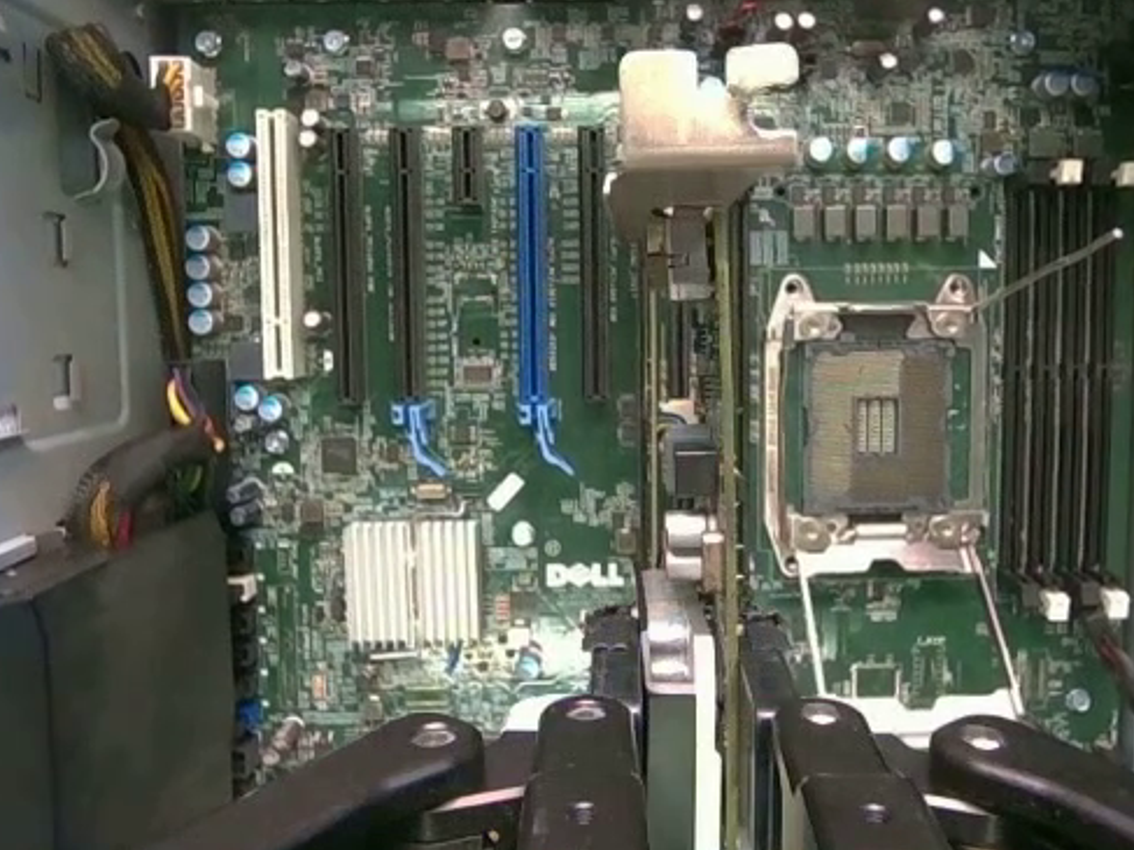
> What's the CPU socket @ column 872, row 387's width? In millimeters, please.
76
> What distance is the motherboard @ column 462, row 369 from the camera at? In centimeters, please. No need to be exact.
31
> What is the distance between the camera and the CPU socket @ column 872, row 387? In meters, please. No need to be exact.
0.31
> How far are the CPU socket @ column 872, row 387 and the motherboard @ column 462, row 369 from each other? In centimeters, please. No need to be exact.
14
